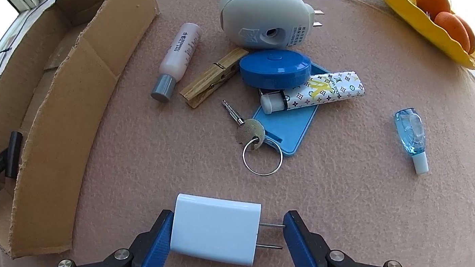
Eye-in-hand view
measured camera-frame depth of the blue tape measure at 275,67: 12 cm.
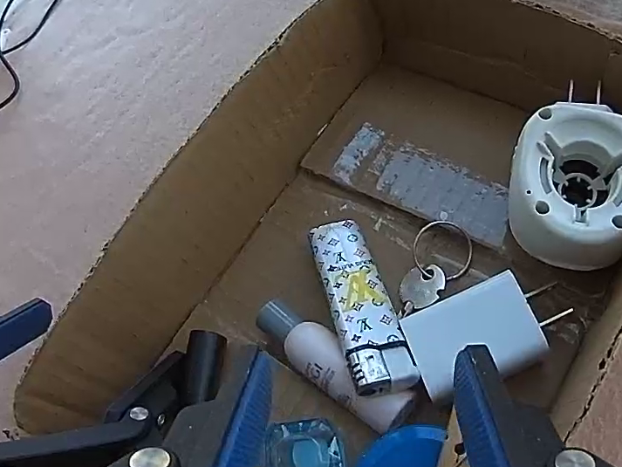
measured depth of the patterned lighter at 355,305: 20 cm.
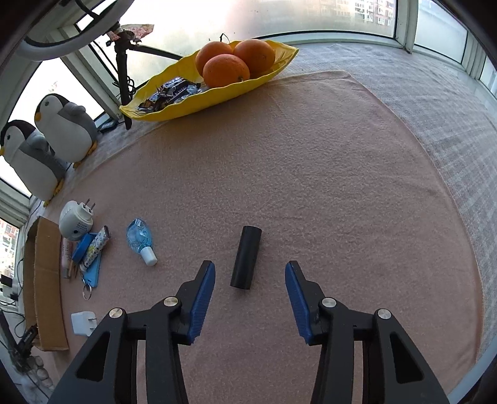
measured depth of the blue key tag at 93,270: 20 cm.
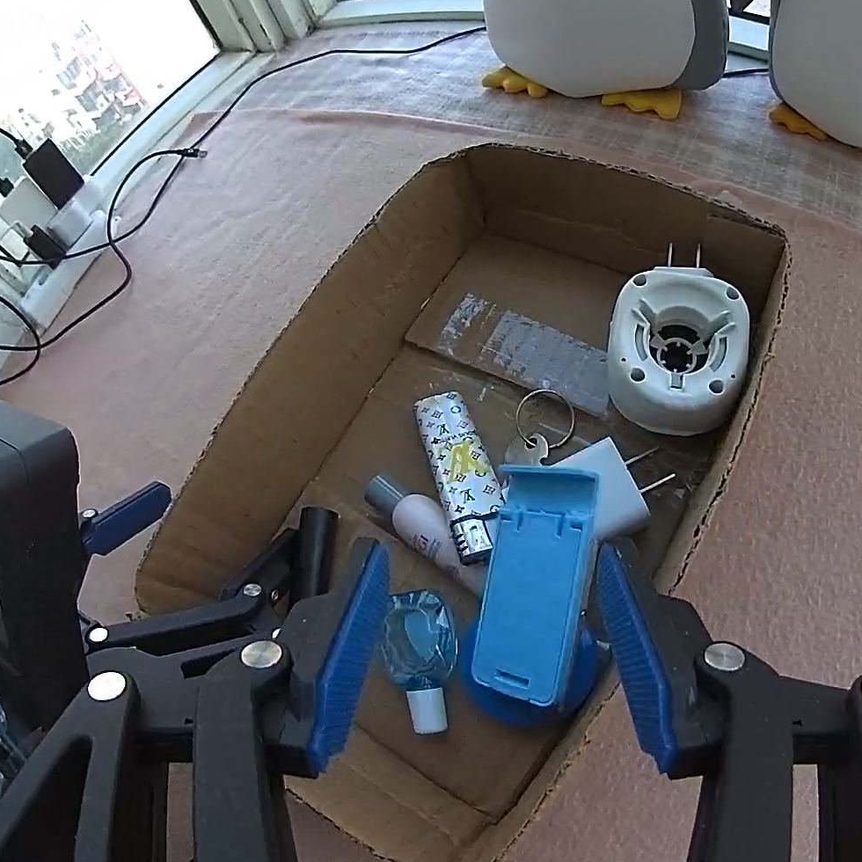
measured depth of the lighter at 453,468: 21 cm.
